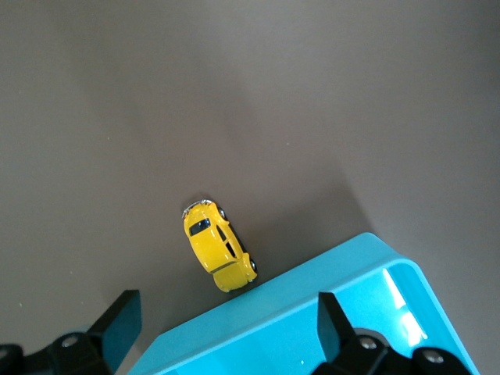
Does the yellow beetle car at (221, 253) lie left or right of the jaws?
left
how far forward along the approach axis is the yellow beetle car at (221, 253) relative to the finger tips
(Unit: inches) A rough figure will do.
6 inches
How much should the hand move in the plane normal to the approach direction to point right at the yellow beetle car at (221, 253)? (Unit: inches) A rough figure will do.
left 1 inch, down 1 inch
